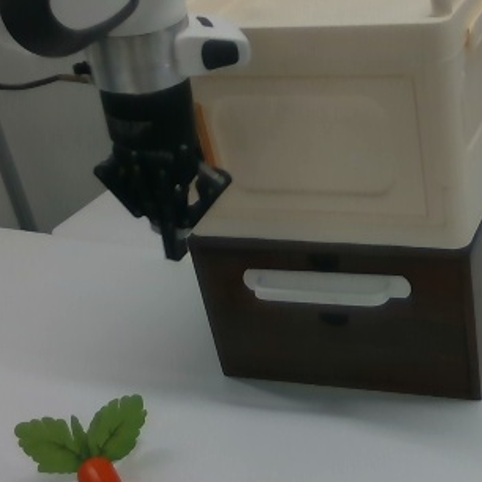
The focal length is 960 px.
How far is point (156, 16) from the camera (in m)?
0.736
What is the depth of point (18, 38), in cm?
65.1
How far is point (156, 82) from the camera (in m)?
0.762
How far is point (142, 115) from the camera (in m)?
0.782
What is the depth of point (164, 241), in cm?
89.1
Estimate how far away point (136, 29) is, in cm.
73.3
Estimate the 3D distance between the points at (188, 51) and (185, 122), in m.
0.064
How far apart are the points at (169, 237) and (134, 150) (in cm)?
10.7
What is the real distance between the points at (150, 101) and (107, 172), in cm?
10.9
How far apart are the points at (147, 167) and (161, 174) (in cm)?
2.1
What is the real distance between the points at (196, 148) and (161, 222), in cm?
8.5
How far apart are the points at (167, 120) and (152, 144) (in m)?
0.024
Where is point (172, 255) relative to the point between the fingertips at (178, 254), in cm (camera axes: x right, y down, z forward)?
-0.4, 0.2, -1.2
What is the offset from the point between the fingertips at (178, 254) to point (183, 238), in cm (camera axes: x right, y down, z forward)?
0.9, -1.3, -2.4
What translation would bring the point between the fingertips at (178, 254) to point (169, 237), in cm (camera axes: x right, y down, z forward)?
-0.4, -1.4, -2.5
